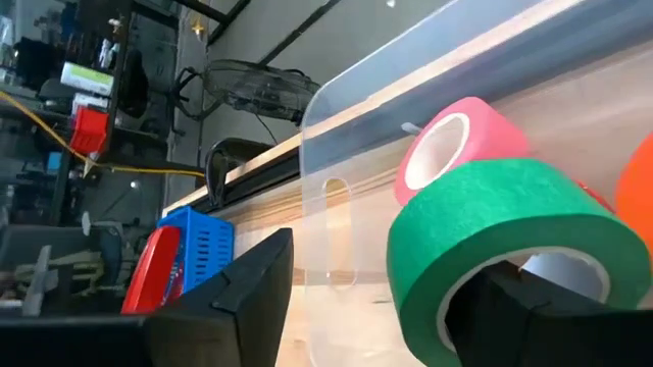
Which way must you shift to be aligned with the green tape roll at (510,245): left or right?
That's right.
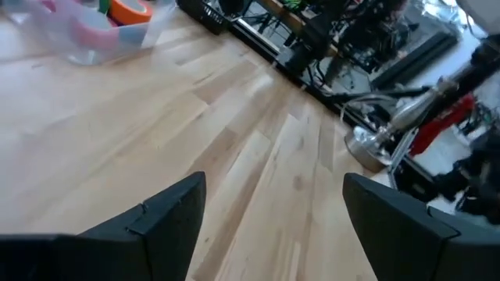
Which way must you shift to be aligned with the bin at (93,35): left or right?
That's left.
